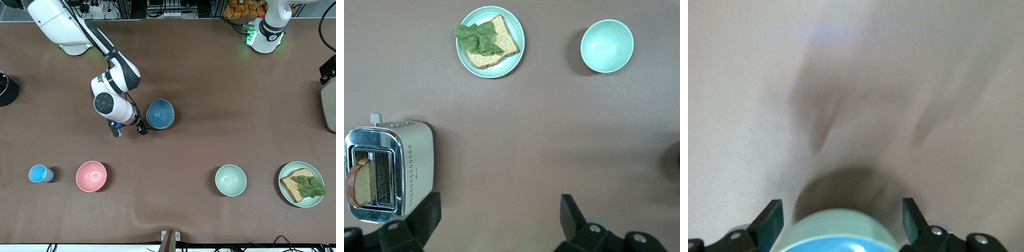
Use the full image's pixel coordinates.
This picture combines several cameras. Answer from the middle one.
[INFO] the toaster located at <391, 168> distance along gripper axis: 12.8 inches
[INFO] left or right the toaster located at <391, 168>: left
